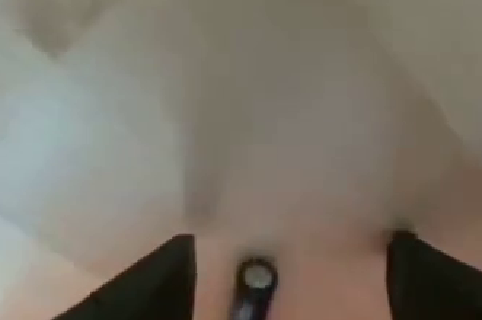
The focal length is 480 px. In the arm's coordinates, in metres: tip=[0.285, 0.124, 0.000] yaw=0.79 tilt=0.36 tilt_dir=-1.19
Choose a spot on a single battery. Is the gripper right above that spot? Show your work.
Single battery: pixel (252, 304)
Going straight down, the gripper lands at: (299, 250)
Gap right in the picture ≈ -0.010 m
Gap up in the picture ≈ -0.018 m
Picture right, in the arm's axes = (cos(yaw), sin(yaw)) = (cos(0.79), sin(0.79)) = (0.704, 0.710)
Picture up, in the arm's axes = (-sin(yaw), cos(yaw)) = (-0.710, 0.704)
Move = gap right × picture right + gap up × picture up = -0.010 × (0.704, 0.710) + (-0.018) × (-0.710, 0.704) = (0.006, -0.020) m
New position = tip + move = (0.285, 0.124) + (0.006, -0.020) = (0.291, 0.104) m
Length of the move = √(0.006² + (-0.020)²) = 0.021 m
Lined up (within 0.02 m)? 0.021 ≥ 0.02, so no
